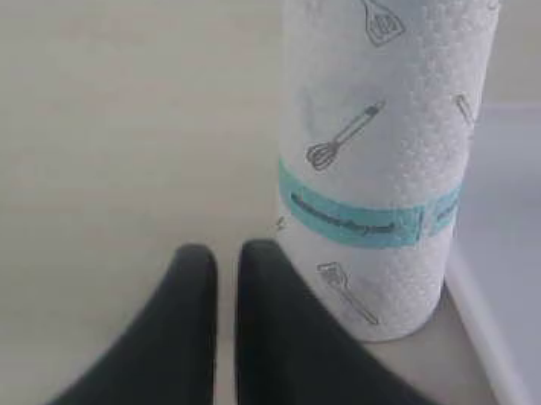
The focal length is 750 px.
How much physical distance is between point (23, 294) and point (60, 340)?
0.035 metres

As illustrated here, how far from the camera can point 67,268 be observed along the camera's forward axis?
37.6 centimetres

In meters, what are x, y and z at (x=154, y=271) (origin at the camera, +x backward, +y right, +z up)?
(-0.378, -0.058, -0.035)

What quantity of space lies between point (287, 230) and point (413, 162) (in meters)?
0.073

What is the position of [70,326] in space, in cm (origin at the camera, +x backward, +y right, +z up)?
(-34.7, -9.1, -5.7)

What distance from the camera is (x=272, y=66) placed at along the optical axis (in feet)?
1.814

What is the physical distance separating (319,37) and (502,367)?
0.551 ft

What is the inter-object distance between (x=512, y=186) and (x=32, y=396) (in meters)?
0.283

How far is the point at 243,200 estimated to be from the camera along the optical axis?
425mm

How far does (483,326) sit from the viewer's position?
356 millimetres

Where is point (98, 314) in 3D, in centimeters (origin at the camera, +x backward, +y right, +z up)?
(-35.3, -8.0, -5.2)

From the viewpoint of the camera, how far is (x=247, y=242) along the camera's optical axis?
384mm

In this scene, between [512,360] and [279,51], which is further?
[279,51]

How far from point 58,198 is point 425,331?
0.208 metres

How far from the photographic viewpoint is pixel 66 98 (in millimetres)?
502

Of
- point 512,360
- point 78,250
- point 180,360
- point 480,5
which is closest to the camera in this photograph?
point 180,360

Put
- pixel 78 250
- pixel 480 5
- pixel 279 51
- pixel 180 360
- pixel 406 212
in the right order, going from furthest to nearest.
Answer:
1. pixel 279 51
2. pixel 78 250
3. pixel 406 212
4. pixel 480 5
5. pixel 180 360

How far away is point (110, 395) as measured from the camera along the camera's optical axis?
7.4 cm

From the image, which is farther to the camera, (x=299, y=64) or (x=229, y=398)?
(x=229, y=398)

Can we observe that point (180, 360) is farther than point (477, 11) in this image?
No

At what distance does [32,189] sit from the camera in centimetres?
42.2

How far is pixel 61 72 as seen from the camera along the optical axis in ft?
1.739

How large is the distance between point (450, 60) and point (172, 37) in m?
0.359
